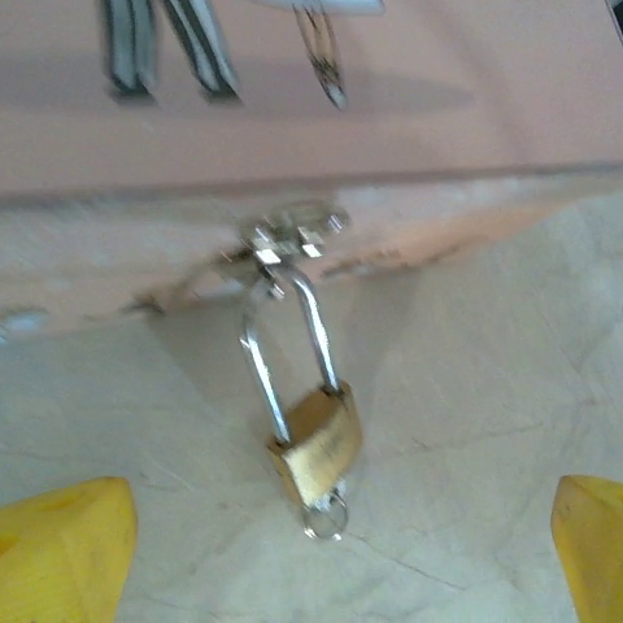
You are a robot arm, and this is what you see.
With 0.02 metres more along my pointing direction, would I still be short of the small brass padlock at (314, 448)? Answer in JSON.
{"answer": true}
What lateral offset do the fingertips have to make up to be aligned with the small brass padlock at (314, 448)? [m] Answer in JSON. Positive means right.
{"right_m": -0.007}
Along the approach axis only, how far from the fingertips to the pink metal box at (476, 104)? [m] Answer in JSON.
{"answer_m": 0.058}
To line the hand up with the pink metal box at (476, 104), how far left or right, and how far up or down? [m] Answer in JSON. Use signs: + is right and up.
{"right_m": 0.031, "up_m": 0.064}
